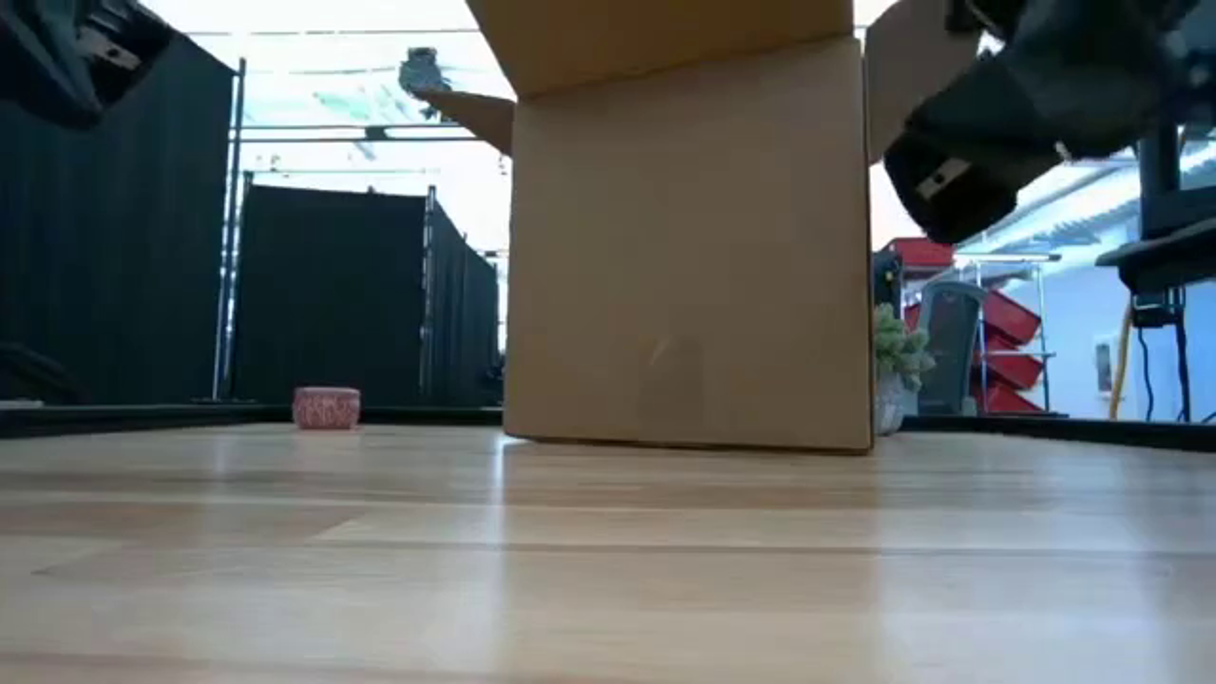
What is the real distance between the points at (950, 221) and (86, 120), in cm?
40.3
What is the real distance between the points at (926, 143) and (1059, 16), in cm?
6.5
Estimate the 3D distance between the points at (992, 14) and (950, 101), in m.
0.10
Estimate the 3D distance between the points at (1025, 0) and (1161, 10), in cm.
6.7
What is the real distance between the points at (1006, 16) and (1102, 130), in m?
0.08
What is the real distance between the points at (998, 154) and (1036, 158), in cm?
1.9
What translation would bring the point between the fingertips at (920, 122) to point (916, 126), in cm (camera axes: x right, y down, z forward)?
-0.1, 0.1, 0.1
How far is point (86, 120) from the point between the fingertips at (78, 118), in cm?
0.2
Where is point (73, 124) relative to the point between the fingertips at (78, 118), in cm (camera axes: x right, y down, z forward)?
-0.1, 0.3, -0.2
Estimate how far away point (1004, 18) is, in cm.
28.0
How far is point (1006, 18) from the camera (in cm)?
28.0
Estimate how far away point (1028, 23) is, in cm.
23.7
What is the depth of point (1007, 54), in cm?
22.5
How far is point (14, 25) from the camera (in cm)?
24.1
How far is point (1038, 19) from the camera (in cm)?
23.1
